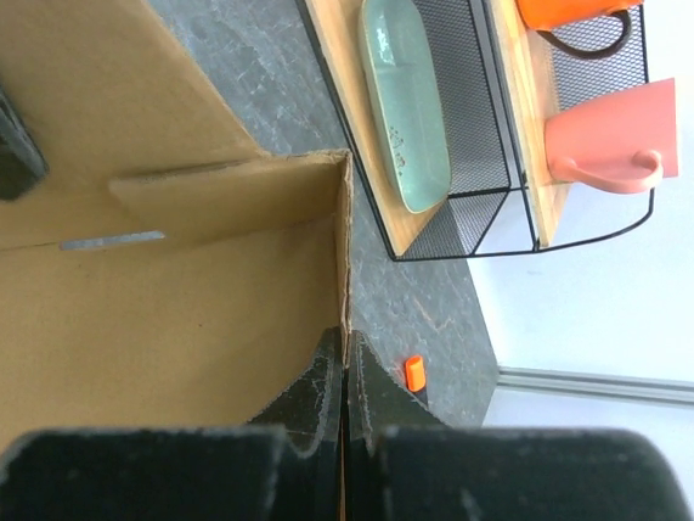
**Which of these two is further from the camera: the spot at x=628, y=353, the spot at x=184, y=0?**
The spot at x=628, y=353.

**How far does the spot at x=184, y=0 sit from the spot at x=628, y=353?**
About 72.5 centimetres.

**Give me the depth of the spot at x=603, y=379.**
About 74.3 centimetres.

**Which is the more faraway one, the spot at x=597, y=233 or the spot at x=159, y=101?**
The spot at x=597, y=233.

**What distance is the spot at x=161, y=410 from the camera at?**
About 16.8 centimetres.

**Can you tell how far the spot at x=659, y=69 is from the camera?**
About 49.1 centimetres.

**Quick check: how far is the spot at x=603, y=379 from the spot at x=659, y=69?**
About 47.0 centimetres.

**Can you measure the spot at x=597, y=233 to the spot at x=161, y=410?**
About 61.0 centimetres.

